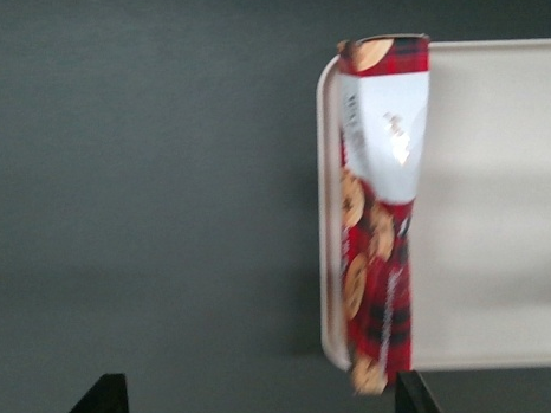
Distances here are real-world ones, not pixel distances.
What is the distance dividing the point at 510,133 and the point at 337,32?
0.15 meters

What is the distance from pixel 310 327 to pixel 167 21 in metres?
0.27

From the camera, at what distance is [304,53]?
0.35 metres

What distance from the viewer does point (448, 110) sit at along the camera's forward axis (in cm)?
35.2

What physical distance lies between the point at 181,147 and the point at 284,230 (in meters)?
0.10

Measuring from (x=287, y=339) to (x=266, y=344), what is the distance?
0.02 m

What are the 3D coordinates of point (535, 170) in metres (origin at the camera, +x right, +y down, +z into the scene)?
(0.207, -0.028, 0.359)

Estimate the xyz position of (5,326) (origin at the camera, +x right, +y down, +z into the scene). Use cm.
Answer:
(-23.5, 10.4, 40.1)

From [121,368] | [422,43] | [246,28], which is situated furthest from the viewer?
[121,368]

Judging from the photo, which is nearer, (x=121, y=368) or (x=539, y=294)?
(x=539, y=294)

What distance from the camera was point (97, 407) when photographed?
12.5 centimetres

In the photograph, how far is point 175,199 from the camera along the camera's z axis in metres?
0.37

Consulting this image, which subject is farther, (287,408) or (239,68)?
(287,408)

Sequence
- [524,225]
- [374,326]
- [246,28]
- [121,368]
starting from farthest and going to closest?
[121,368] > [524,225] > [246,28] > [374,326]

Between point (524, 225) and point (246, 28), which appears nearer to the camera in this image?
point (246, 28)

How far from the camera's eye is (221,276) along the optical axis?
38.6cm

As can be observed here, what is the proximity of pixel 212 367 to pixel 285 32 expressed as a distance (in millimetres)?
285

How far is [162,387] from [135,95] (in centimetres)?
25.4

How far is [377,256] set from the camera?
30.4 cm

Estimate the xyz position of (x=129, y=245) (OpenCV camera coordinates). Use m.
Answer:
(-0.121, 0.033, 0.382)

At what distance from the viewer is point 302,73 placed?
0.35 m

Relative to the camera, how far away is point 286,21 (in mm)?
344

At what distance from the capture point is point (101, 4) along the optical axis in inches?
13.60
